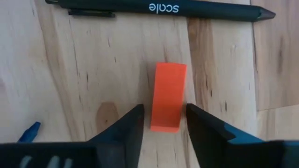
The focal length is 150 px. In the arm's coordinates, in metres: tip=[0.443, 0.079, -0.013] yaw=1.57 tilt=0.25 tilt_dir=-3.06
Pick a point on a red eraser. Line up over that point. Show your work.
Red eraser: at (168, 97)
Going straight down, the gripper lands at: (166, 110)
Error right in the image ≈ 0.000 m
Error up in the image ≈ 0.013 m
Image right, in the arm's axes = (cos(yaw), sin(yaw)) = (cos(1.57), sin(1.57)) = (0.001, 1.000)
Image up, in the arm's axes = (-sin(yaw), cos(yaw)) = (-1.000, 0.001)
Move = error right × image right + error up × image up = 0.000 × (0.001, 1.000) + 0.013 × (-1.000, 0.001) = (-0.013, 0.000) m
New position = tip + move = (0.443, 0.079) + (-0.013, 0.000) = (0.430, 0.079) m
Distance to move = √((-0.013)² + 0.000²) = 0.013 m
Lined up already (within 0.02 m)? 0.013 < 0.02, so yes
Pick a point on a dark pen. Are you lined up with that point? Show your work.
Dark pen: at (159, 8)
Going straight down, the gripper lands at: (166, 110)
Error right in the image ≈ -0.006 m
Error up in the image ≈ 0.066 m
Image right, in the arm's axes = (cos(yaw), sin(yaw)) = (cos(1.57), sin(1.57)) = (0.001, 1.000)
Image up, in the arm's axes = (-sin(yaw), cos(yaw)) = (-1.000, 0.001)
Move = error right × image right + error up × image up = -0.006 × (0.001, 1.000) + 0.066 × (-1.000, 0.001) = (-0.066, -0.006) m
New position = tip + move = (0.443, 0.079) + (-0.066, -0.006) = (0.377, 0.073) m
Distance to move = √((-0.066)² + (-0.006)²) = 0.066 m
Lined up (within 0.02 m)? 0.066 ≥ 0.02, so no
